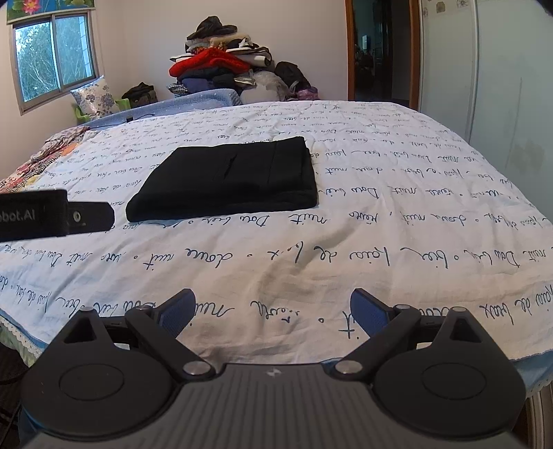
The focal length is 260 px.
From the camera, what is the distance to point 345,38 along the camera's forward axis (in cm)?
199.8

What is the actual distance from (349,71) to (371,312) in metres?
2.83

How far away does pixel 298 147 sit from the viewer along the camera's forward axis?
0.41 metres

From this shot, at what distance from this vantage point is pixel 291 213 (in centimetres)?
27.7

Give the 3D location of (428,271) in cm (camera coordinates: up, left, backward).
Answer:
(-3.2, -13.1, -19.5)

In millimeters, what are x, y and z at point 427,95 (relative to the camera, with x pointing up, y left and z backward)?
(833, -897, -1188)

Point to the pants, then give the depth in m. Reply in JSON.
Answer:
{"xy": [232, 180], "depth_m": 0.343}

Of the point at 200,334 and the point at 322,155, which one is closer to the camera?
the point at 200,334

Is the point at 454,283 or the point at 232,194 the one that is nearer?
the point at 454,283

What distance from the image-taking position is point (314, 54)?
7.110ft

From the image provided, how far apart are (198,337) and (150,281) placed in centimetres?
7.9

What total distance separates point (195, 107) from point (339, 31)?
74.98 inches

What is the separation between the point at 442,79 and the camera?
36.29 inches

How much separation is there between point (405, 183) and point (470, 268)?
0.532 feet

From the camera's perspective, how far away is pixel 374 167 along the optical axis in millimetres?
361

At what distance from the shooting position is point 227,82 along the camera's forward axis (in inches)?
73.89

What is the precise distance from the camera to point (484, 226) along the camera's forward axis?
0.23 metres

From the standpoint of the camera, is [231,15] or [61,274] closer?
[61,274]
